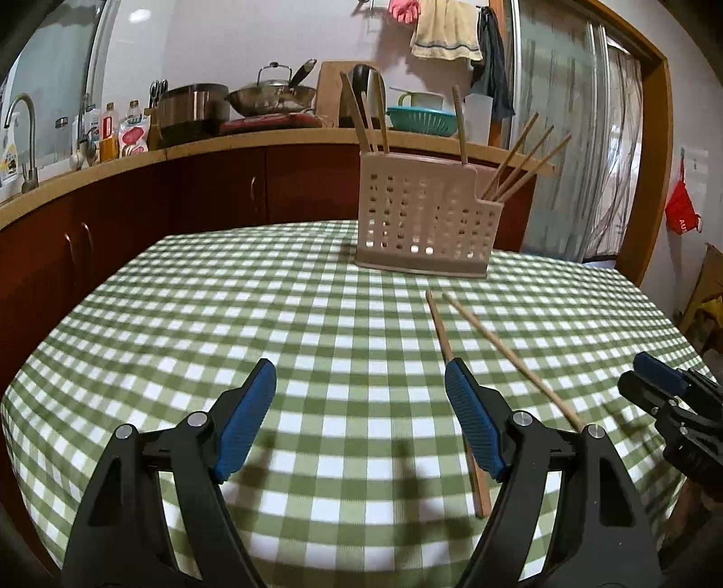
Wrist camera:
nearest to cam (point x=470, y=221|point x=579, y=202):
point x=470, y=221
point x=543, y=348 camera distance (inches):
9.2
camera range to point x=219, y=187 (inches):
26.9
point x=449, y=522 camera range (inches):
4.2
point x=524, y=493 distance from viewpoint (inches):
1.7
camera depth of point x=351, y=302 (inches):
11.4
